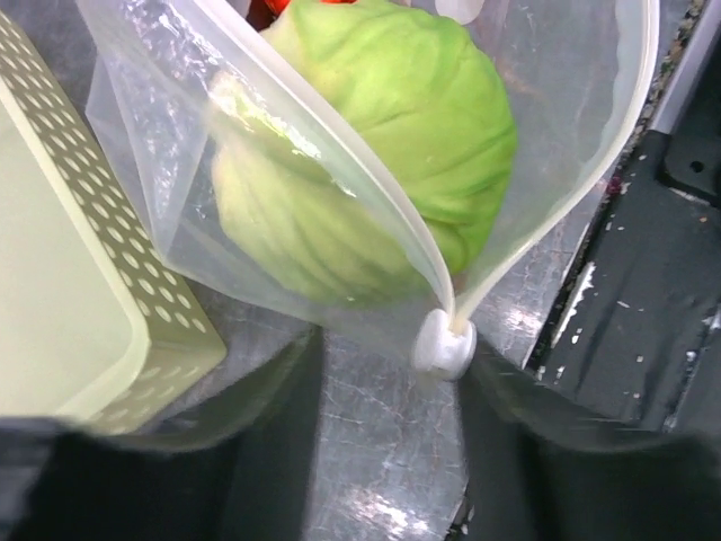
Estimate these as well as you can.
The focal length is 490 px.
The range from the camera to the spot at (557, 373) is 0.221 metres.
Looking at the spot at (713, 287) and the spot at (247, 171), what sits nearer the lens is the spot at (247, 171).
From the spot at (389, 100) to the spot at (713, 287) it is 0.186 metres.
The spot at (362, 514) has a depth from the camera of 0.225 metres.
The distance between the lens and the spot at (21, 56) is 0.279 metres.
